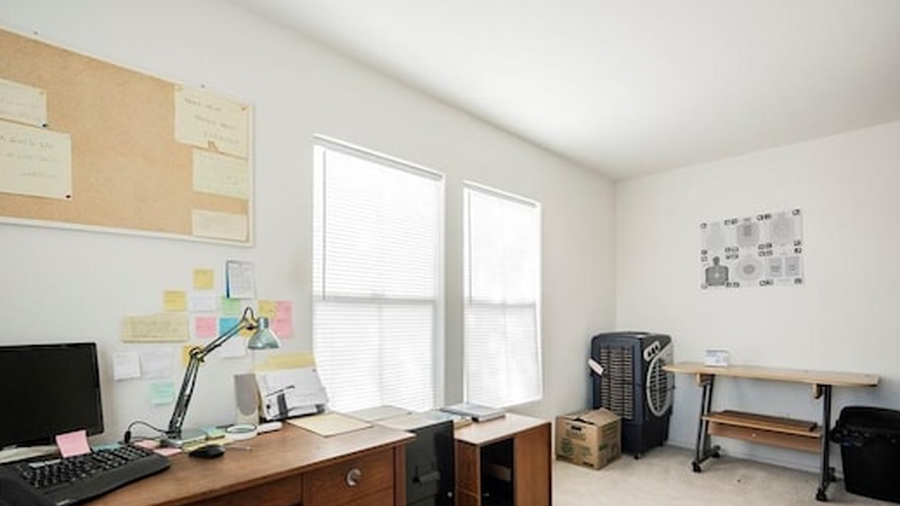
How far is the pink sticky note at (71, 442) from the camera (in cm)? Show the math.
Edges: (56, 446), (88, 439)
True span ~ 10.4 cm
Span in the image = sqrt((88 - 56)**2 + (446 - 439)**2) = 33 px
Focal length ~ 460 px
Distance = focal length * true span / span in the image = 460 * 10.4 / 33 = 145.0 cm
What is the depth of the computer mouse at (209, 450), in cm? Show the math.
Edges: (189, 452), (225, 450)
True span ~ 12.0 cm
Span in the image = sqrt((225 - 189)**2 + (452 - 450)**2) = 36 px
Distance = focal length * true span / span in the image = 460 * 12.0 / 36 = 153.3 cm
